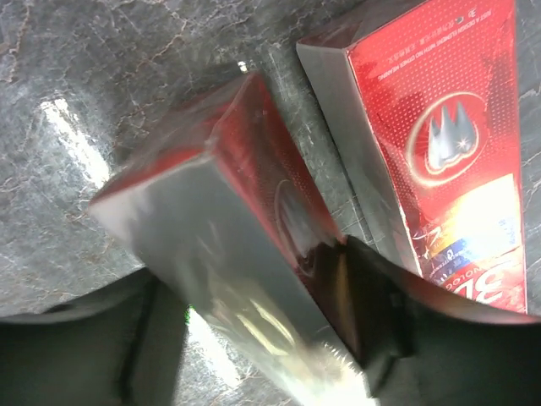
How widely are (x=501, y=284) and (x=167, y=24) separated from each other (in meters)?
0.191

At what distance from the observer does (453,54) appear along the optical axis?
100 millimetres

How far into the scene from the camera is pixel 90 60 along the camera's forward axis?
110mm

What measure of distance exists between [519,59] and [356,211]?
106 mm

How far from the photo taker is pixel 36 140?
11.6cm

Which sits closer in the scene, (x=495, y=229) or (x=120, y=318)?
(x=120, y=318)

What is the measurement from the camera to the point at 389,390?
0.090 m

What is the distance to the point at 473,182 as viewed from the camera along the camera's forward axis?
128mm

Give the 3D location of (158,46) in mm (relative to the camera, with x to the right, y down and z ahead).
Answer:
(-40, -54, 114)

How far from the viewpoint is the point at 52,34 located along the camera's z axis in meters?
0.104

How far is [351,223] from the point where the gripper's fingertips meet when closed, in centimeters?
4.8

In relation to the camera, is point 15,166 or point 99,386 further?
point 15,166

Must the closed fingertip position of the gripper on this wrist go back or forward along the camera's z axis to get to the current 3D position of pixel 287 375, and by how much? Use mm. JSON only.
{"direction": "back", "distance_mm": 36}

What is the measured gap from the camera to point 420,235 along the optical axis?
0.133m

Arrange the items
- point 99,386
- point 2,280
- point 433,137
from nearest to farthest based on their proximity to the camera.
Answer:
1. point 99,386
2. point 433,137
3. point 2,280

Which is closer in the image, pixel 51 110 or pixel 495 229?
pixel 51 110

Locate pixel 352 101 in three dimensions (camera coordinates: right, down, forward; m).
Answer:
(0.024, -0.032, 0.104)

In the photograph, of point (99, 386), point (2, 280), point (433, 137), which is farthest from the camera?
point (2, 280)

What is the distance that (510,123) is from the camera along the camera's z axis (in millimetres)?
119

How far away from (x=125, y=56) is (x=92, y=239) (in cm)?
7.5

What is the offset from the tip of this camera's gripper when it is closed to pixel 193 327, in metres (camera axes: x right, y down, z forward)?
(-0.042, 0.046, 0.024)

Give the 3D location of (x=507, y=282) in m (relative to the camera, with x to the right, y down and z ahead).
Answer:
(0.119, 0.040, 0.167)

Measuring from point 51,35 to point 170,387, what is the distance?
119 millimetres

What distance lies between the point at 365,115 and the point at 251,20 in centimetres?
5.5

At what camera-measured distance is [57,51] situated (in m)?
0.106

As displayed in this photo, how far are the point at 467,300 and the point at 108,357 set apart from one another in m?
0.081

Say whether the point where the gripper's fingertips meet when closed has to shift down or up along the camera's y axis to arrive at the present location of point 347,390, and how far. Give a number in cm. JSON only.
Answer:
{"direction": "down", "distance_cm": 4.9}
